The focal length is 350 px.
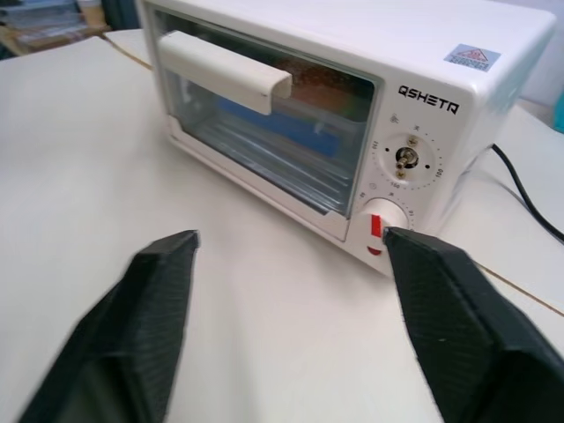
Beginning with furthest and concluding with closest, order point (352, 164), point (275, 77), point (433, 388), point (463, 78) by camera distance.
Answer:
point (352, 164) → point (275, 77) → point (463, 78) → point (433, 388)

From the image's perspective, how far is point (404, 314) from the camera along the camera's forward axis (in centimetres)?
8.8

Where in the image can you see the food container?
[265, 119]

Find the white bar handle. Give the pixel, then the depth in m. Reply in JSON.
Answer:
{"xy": [225, 72], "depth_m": 0.246}

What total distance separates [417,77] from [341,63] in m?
0.050

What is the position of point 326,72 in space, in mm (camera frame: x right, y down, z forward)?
(36, -96, 244)

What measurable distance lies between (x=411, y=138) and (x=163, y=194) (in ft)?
0.915

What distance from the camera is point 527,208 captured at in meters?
0.368

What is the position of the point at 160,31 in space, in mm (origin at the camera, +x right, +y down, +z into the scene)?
(-112, -173, 336)

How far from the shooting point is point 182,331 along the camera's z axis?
0.273 feet

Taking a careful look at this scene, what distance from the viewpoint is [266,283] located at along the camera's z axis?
0.309m

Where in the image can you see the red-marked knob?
(381,226)

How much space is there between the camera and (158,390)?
0.222 ft

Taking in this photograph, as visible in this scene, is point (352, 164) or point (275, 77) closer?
point (275, 77)

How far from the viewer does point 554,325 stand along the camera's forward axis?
0.274 m

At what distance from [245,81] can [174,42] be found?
0.087m

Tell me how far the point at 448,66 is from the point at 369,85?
2.11 inches

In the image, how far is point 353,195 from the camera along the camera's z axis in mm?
273

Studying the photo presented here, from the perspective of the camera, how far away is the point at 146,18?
0.329 m

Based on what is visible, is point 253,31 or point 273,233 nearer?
point 253,31
